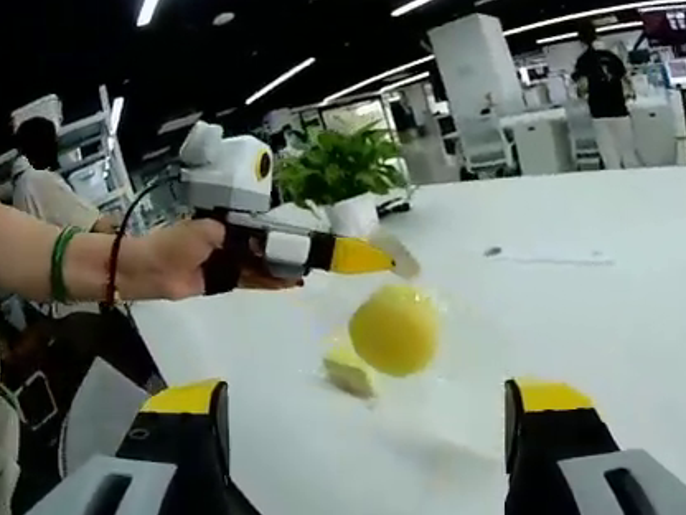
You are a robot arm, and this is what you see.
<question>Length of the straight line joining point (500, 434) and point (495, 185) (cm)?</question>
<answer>I get 97.6 cm.</answer>
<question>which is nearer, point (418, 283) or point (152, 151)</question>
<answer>That would be point (418, 283).</answer>
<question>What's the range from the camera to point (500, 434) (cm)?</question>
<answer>Roughly 28.4 cm from the viewpoint.</answer>
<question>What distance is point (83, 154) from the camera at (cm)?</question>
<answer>Estimated at 246.6 cm.</answer>
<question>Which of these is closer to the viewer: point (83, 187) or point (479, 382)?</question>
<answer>Point (479, 382) is nearer the lens.</answer>
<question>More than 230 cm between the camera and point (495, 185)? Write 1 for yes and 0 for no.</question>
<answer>0</answer>
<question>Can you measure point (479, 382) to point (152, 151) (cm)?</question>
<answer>Best guess: 617.9 cm.</answer>
